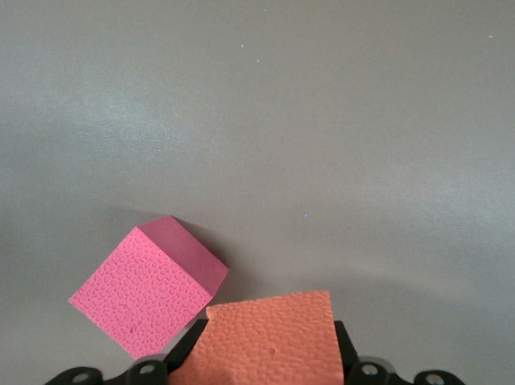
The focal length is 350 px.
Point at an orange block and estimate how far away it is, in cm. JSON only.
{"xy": [262, 368], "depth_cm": 10.2}
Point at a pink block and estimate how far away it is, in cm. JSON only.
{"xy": [160, 276], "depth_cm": 19.8}
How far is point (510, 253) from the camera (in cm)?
26.1
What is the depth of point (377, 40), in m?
0.24
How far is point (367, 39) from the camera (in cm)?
24.3
